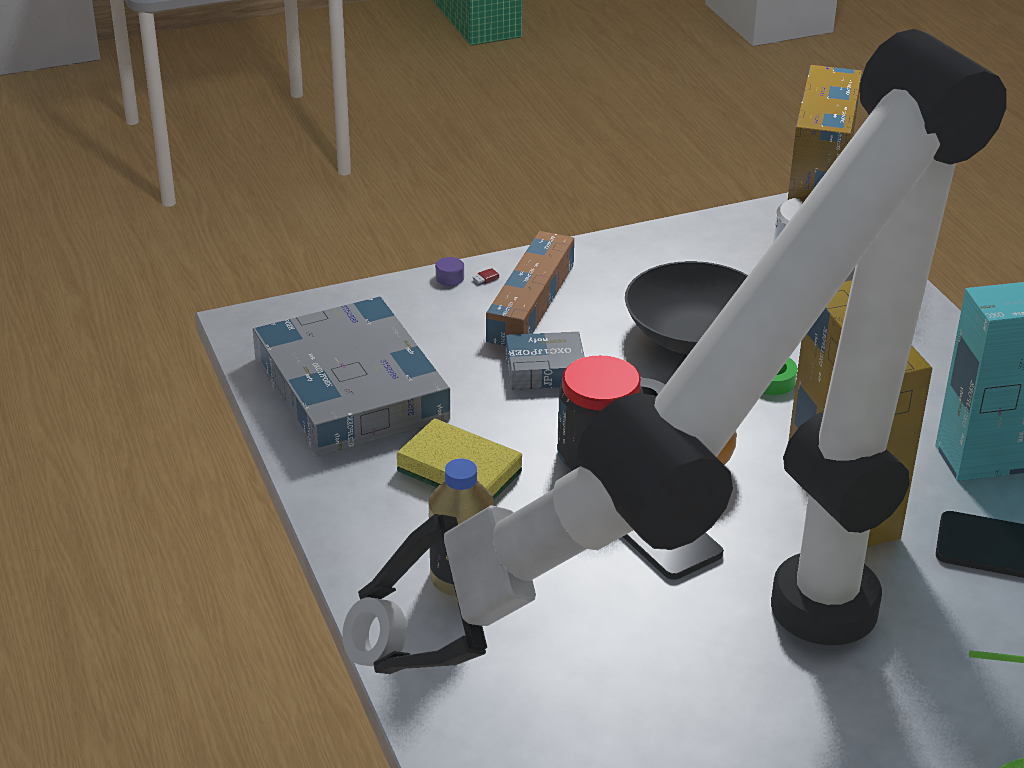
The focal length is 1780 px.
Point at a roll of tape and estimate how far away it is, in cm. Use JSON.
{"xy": [361, 627], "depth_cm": 141.2}
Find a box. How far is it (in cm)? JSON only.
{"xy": [541, 358], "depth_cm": 196.7}
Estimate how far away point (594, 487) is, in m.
1.241
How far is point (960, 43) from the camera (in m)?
4.346
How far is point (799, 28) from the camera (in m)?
4.339
